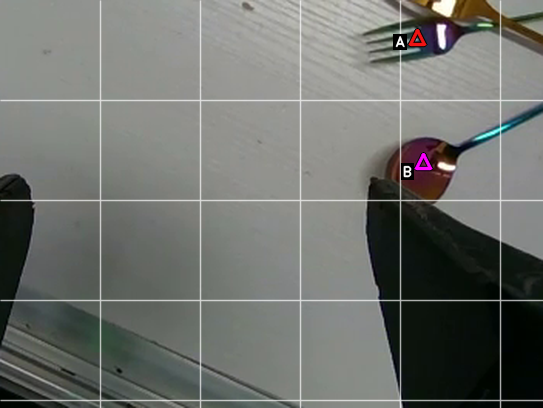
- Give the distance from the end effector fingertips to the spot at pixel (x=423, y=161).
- 23.0 centimetres
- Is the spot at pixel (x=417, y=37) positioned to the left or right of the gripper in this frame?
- right
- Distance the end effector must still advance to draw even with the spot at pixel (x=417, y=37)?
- 18.2 centimetres
